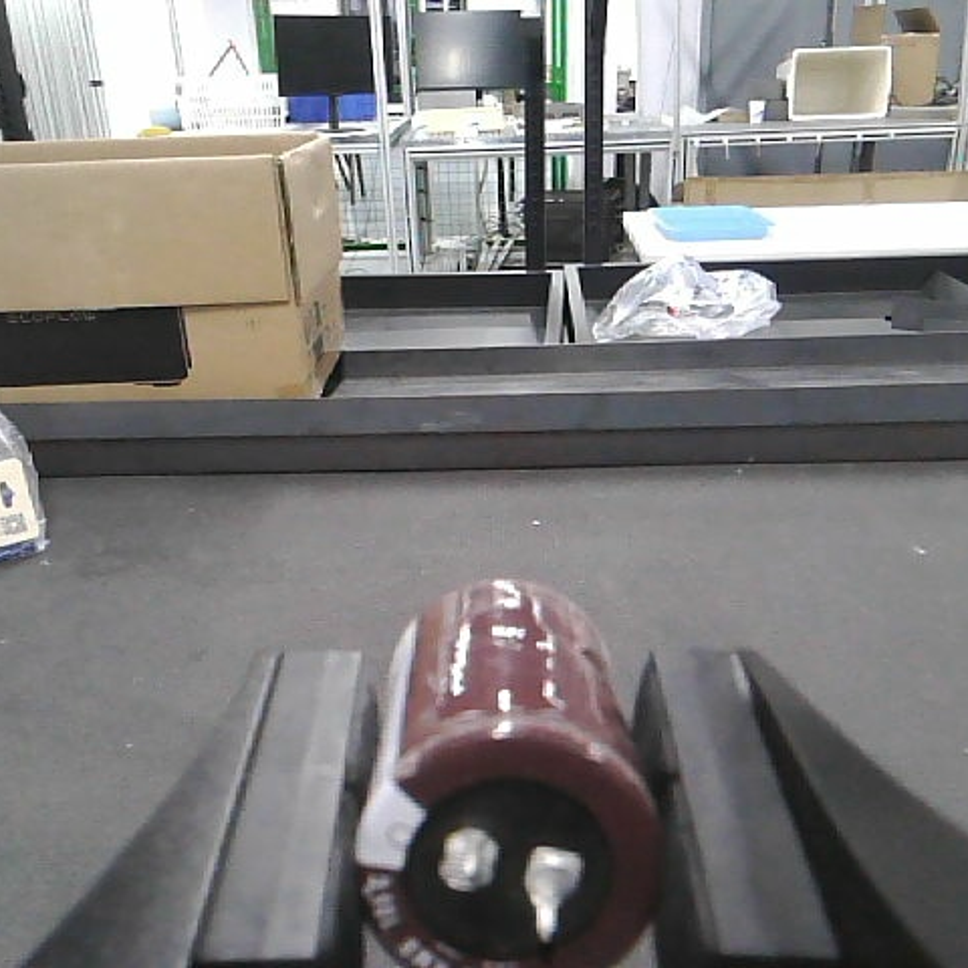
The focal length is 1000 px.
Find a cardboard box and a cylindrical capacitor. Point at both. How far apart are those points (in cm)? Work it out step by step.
Cardboard box: pixel (214, 226), depth ≈ 88.7 cm
Cylindrical capacitor: pixel (511, 835), depth ≈ 8.8 cm
Difference in the image plane ≈ 34.5 cm
Depth difference = 88.7 - 8.8 = 79.9 cm
Total distance = sqrt(difference in the image plane^2 + depth difference^2) = sqrt(34.5^2 + 79.9^2) = 87.0 cm
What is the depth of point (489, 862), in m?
0.088
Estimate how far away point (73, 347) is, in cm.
93.1
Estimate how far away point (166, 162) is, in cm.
85.9
